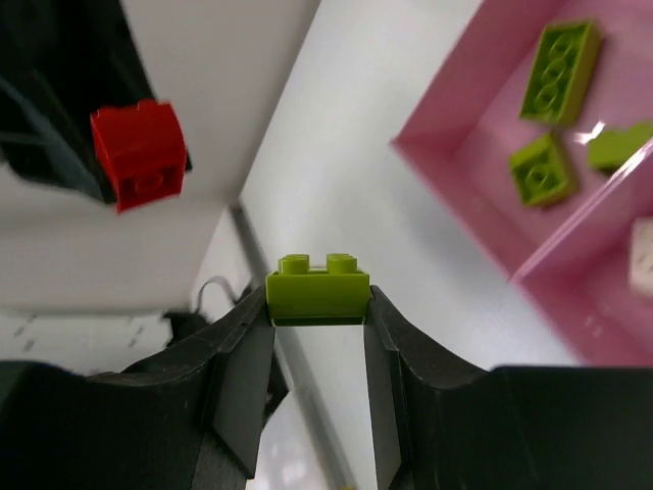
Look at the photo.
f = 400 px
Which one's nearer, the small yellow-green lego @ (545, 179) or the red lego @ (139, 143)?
The red lego.
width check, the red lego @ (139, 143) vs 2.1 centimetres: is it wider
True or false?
True.
